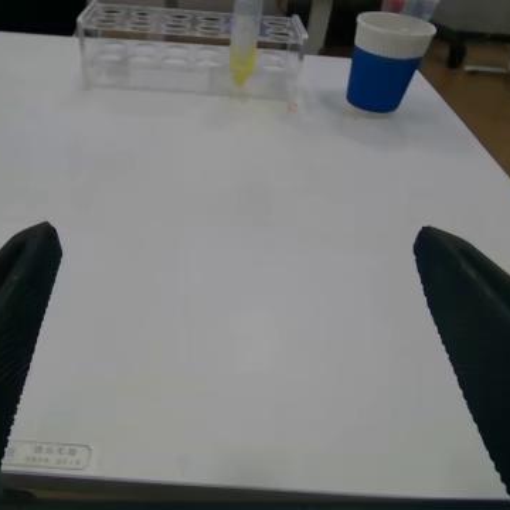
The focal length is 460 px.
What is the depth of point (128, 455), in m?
0.220
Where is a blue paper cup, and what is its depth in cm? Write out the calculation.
Position in the image: (394, 36)
Edges: (353, 58), (416, 67)
Apparent size = √((416 - 353)² + (67 - 58)²) = 64 px
Real size ≈ 6.3 cm
Depth = focal length · real size / apparent size = 460 · 6.3 / 64 = 45.3 cm
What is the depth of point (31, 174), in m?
0.385
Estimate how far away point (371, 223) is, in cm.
36.5
